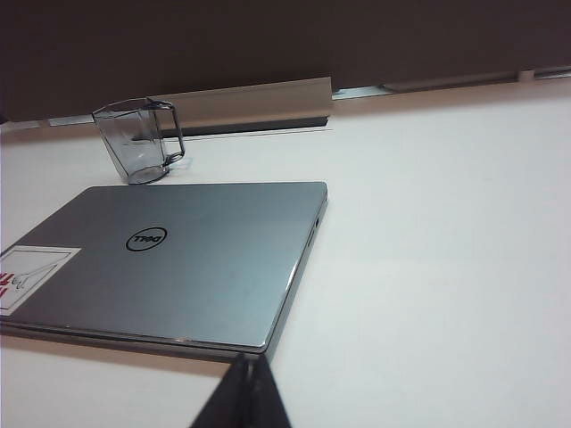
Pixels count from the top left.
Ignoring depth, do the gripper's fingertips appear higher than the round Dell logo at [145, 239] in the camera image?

no

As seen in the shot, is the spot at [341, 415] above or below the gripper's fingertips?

below

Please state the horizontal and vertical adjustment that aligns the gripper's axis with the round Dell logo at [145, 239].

14.0 cm left, 15.1 cm down

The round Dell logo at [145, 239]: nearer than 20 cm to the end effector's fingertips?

no

